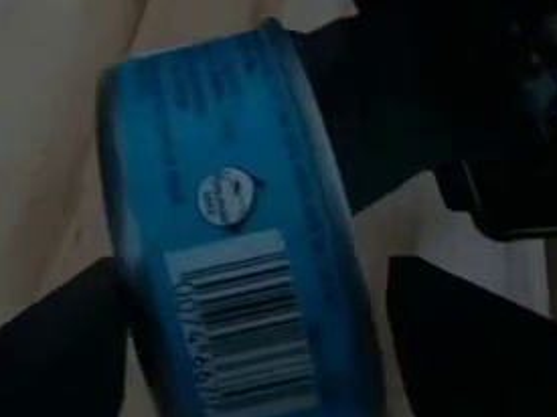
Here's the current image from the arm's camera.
* **deeper of the glossy blue label at x=242, y=300 and the surface at x=361, y=81:** The surface at x=361, y=81
* **the surface at x=223, y=57 camera distance:** 10.7 cm
* **the glossy blue label at x=242, y=300 → the surface at x=361, y=156 length:** 9.2 cm
